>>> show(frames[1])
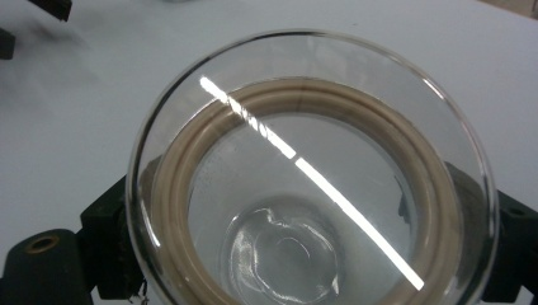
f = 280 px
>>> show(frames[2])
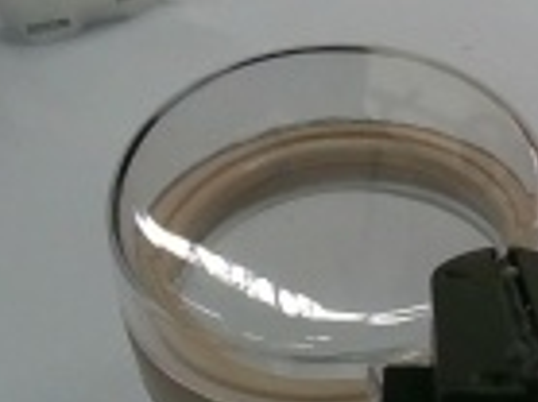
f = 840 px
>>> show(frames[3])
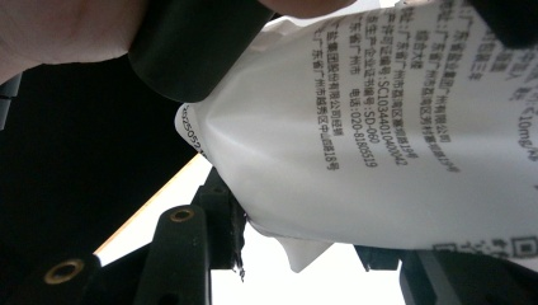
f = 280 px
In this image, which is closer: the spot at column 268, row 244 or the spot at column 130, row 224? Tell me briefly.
Looks like the spot at column 268, row 244.

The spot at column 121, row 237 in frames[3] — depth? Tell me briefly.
Close to 36 centimeters.

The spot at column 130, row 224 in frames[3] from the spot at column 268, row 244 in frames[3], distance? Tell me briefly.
Close to 22 centimeters.

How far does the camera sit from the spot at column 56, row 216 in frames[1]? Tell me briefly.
Estimated at 18 centimeters.

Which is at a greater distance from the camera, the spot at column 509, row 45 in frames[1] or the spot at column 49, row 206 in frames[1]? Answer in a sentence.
The spot at column 509, row 45 in frames[1] is more distant.

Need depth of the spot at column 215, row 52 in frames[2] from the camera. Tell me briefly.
Depth: 41 centimeters.

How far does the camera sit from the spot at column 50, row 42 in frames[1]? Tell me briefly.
Roughly 28 centimeters.

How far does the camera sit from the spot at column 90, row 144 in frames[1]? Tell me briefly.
21 centimeters or so.

